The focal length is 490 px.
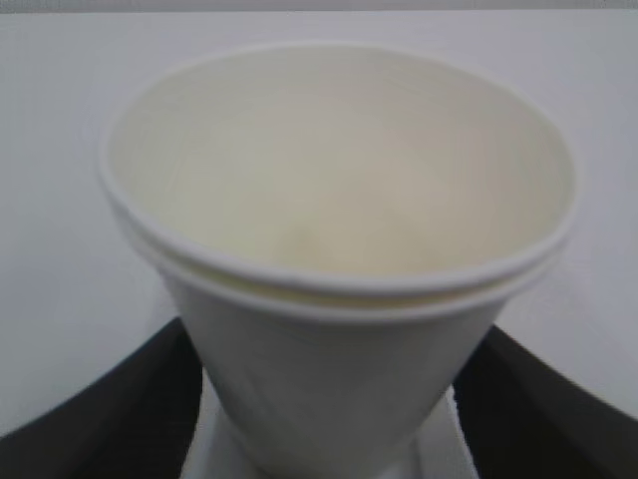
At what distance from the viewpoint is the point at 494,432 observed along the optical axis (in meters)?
0.10

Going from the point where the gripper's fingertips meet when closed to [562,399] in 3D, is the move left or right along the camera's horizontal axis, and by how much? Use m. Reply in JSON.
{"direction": "right", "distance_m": 0.037}

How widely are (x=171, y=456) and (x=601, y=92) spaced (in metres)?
0.28

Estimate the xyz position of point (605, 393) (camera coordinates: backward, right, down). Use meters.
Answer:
(-0.142, 0.082, 0.049)

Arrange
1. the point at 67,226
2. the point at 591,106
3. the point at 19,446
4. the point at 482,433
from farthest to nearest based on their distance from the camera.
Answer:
the point at 591,106, the point at 67,226, the point at 482,433, the point at 19,446

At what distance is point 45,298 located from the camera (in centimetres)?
16.4

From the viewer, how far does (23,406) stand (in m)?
0.14

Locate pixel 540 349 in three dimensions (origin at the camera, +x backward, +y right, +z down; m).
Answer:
(-0.152, 0.068, 0.039)

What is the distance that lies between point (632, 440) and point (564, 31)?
0.34 meters

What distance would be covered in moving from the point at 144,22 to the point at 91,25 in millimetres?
35

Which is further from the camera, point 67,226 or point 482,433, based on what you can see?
point 67,226

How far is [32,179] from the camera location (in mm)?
211

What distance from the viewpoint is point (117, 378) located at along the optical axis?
8.9 centimetres

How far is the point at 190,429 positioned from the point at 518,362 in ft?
0.24

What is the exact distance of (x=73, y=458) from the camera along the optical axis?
65mm

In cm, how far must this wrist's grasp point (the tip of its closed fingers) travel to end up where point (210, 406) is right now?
4.1

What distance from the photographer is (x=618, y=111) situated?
0.26m

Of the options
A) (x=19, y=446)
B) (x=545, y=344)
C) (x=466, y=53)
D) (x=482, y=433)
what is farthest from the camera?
(x=466, y=53)

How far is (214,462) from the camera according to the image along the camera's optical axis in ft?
0.41

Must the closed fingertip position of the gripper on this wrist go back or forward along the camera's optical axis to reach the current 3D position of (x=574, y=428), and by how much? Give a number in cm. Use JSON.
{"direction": "back", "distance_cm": 4.9}

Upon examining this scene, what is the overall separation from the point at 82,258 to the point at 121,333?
39 mm

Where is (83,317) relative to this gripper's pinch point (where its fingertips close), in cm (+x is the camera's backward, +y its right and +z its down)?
(-3.8, -7.8, -0.1)

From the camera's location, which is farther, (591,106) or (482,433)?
(591,106)

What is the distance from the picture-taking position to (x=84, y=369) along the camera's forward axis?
145 mm

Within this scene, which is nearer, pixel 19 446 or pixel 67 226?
pixel 19 446

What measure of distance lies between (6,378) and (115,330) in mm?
31

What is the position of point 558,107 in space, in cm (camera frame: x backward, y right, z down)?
(-26.4, 12.8, -6.2)
